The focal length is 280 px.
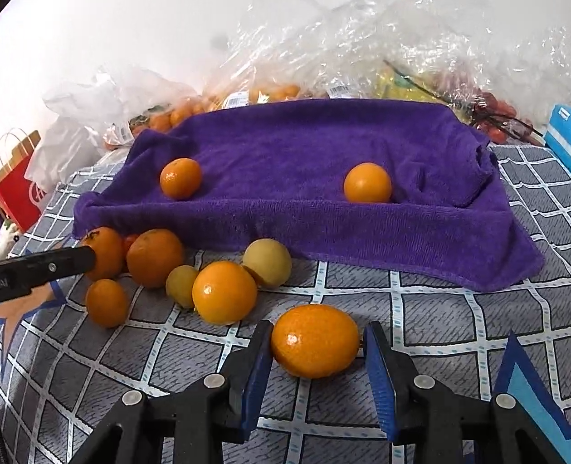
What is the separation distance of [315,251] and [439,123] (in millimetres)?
195

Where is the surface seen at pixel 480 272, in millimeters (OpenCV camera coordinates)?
(103, 20, 122)

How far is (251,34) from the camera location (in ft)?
1.140

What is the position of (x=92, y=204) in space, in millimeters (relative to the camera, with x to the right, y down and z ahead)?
(-180, -29, 214)

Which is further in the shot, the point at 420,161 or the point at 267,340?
the point at 420,161

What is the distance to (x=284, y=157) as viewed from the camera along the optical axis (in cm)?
26.7

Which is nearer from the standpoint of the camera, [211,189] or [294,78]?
[211,189]

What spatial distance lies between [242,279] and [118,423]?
0.093 meters

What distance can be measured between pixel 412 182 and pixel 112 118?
44.5cm

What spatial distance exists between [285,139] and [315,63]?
160mm

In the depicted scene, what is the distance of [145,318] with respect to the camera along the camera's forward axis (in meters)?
0.156

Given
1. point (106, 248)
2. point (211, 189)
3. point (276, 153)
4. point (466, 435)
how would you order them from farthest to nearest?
point (276, 153)
point (211, 189)
point (106, 248)
point (466, 435)

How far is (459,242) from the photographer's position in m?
0.126

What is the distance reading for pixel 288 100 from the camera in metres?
0.364

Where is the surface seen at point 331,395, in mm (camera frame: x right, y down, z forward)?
(18, 70, 105)

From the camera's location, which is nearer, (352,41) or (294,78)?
(352,41)

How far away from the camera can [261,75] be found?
0.381 meters

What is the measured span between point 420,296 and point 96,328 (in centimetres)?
20.7

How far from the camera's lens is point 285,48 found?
359 millimetres

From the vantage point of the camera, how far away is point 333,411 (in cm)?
9.9

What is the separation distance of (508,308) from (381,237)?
80 millimetres

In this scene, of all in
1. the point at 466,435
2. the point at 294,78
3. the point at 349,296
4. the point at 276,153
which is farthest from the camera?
the point at 294,78

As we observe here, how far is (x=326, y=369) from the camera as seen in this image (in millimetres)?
99
